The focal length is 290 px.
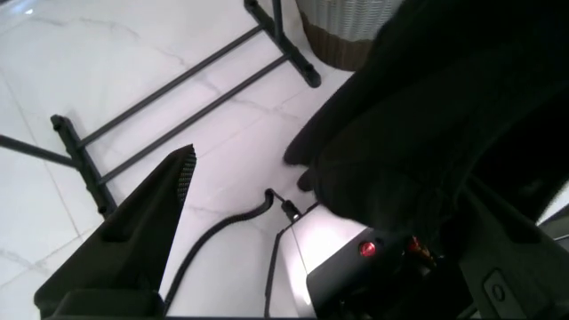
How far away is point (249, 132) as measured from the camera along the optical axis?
0.874 meters

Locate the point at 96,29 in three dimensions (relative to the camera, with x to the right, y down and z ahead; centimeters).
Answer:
(-65.3, -46.7, 99.3)

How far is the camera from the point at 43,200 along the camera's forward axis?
839 millimetres

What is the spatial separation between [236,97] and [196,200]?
341 millimetres

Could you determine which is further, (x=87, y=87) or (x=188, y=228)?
(x=87, y=87)

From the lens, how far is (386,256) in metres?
0.558

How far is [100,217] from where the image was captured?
32.23 inches

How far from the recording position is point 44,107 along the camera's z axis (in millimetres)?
923

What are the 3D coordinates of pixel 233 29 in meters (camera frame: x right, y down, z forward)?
(-0.168, -0.453, 0.972)

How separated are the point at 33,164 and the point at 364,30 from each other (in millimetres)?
1040

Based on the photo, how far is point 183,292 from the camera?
2.505ft

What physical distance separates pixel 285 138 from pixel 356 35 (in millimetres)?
339

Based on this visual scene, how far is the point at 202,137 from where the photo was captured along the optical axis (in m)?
0.874

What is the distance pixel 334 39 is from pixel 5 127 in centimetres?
106.0

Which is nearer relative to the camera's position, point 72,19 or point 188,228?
point 188,228

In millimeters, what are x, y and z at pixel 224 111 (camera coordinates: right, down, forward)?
(-181, -159, 894)

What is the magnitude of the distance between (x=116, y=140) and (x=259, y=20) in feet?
1.979

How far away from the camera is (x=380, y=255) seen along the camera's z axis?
0.554 meters

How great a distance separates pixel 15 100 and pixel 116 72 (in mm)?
339

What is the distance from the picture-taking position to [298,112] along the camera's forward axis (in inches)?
34.90

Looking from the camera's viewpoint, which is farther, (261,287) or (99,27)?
(99,27)

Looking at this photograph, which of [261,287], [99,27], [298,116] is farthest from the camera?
[99,27]

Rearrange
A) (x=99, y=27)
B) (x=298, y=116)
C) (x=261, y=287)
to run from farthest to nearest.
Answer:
(x=99, y=27)
(x=298, y=116)
(x=261, y=287)
